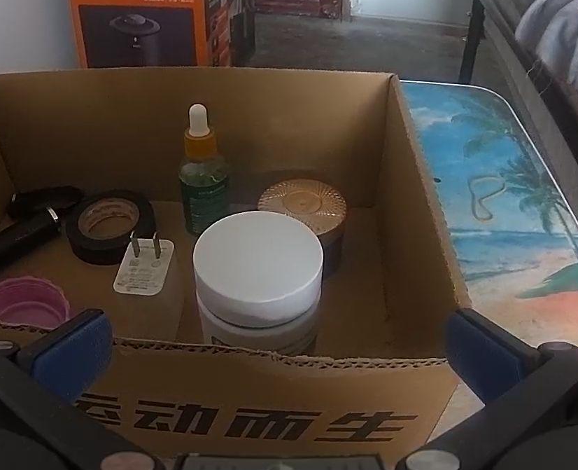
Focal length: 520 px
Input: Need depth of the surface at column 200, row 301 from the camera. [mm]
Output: 211 millimeters.
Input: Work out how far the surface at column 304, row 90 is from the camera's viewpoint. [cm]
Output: 34.1 centimeters.
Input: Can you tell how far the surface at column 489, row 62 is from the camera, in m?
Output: 1.558 meters.
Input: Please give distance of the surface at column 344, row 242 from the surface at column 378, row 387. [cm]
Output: 20.0 centimeters.
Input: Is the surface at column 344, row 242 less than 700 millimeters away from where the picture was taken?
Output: Yep.
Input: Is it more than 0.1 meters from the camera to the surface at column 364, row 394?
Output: Yep.
